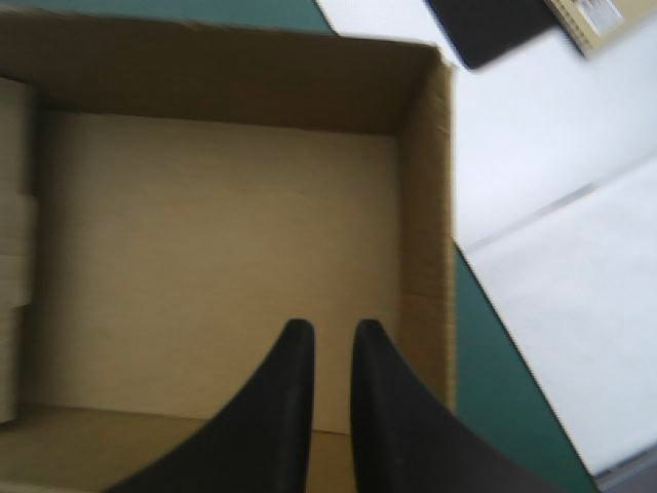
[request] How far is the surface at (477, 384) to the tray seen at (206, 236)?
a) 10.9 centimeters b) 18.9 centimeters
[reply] b
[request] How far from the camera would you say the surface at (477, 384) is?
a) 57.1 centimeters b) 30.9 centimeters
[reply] b
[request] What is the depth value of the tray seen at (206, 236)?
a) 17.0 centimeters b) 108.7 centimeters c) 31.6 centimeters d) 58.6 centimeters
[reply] c
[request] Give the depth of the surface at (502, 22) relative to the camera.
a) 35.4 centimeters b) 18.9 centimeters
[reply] a
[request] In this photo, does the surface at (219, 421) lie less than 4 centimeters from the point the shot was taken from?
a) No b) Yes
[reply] a
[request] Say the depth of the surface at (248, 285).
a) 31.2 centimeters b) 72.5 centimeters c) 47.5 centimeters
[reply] a
